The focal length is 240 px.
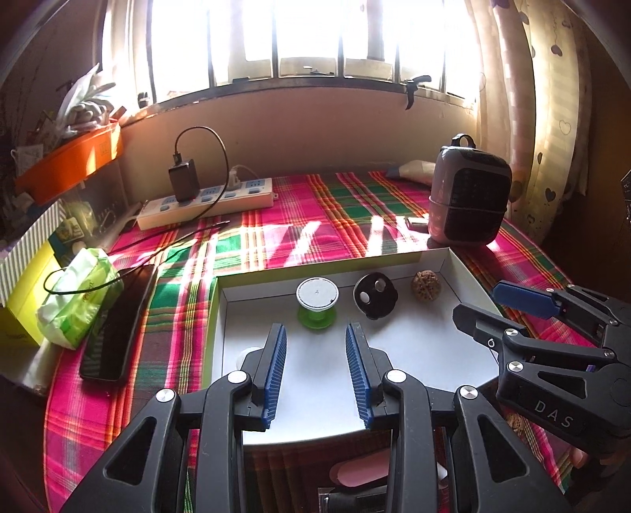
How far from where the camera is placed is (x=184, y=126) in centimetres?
40.2

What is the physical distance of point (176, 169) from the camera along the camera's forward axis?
32.7 cm

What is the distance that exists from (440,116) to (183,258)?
64.4 cm

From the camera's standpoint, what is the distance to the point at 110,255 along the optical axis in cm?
30.3

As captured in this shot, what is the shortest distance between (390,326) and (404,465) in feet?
0.559

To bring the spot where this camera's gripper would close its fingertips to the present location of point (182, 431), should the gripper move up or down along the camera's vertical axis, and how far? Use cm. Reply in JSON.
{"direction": "down", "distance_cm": 2.0}

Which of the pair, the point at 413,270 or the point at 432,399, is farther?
the point at 413,270

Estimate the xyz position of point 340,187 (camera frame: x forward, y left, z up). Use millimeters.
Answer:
(445, -47, 154)

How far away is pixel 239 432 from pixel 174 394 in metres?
0.025

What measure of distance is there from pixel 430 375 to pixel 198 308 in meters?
0.222

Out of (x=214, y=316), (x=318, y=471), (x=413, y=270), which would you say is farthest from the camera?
(x=413, y=270)

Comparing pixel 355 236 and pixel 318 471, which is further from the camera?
pixel 355 236

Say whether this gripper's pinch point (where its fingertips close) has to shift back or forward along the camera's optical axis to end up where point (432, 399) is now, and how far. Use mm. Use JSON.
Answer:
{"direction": "back", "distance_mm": 63}

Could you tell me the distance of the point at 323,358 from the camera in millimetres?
185

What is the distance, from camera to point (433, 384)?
160 millimetres

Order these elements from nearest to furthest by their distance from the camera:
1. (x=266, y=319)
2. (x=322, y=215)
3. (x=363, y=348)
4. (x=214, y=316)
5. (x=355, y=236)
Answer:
(x=363, y=348)
(x=214, y=316)
(x=266, y=319)
(x=355, y=236)
(x=322, y=215)

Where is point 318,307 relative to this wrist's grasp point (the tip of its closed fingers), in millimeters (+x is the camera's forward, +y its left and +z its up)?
(54, -3, 5)

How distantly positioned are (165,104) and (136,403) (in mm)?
545

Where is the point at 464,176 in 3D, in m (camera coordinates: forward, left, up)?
(0.229, -0.172, 0.105)

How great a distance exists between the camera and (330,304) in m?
0.187

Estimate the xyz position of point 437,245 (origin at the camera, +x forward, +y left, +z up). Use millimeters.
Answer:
(296, -164, 30)

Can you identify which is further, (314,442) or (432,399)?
(314,442)

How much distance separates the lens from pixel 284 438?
0.135 meters

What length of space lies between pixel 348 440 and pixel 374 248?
221mm

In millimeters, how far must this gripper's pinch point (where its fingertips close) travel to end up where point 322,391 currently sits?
65

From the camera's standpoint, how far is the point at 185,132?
41.0cm

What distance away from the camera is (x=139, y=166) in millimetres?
416
